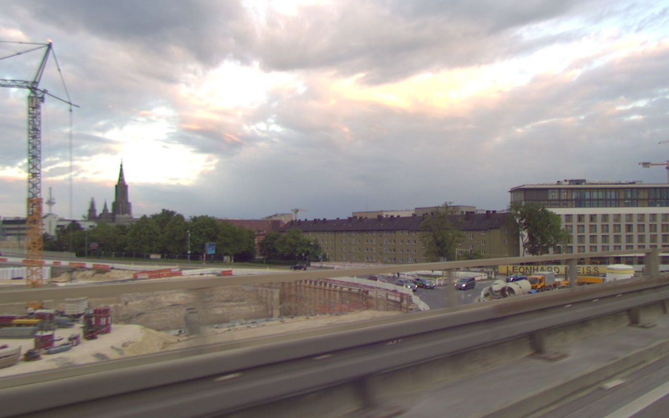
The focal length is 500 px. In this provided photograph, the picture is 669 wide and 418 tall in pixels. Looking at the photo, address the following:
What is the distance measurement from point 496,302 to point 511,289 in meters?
11.7

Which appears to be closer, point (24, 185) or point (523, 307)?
point (523, 307)

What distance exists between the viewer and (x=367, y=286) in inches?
2952

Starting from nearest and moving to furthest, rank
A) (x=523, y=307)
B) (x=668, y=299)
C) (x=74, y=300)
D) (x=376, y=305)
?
(x=668, y=299) < (x=523, y=307) < (x=74, y=300) < (x=376, y=305)

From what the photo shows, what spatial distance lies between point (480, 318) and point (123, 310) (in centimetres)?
5609

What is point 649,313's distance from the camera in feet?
22.5

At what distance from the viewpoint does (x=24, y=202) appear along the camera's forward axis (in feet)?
213

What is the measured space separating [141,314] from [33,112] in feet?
107

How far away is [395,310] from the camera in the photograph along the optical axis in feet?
219

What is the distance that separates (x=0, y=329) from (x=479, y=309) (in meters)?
50.4

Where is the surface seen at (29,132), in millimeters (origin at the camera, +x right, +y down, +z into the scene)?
(-38609, -9307, 65821)

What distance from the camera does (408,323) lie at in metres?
62.6

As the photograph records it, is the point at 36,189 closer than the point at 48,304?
Yes

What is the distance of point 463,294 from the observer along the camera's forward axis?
75615 millimetres

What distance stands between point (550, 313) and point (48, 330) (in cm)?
5130

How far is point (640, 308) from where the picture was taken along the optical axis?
6.55m

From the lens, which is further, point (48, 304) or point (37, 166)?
point (48, 304)

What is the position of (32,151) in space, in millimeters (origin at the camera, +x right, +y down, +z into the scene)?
(-38210, -6982, 65892)

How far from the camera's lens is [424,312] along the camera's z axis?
54.0 meters

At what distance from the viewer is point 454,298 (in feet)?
233

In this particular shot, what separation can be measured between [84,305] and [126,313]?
604cm

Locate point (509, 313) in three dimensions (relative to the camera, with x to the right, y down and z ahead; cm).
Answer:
(1974, 1132, 5481)

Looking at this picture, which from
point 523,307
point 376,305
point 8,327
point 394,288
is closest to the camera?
point 523,307
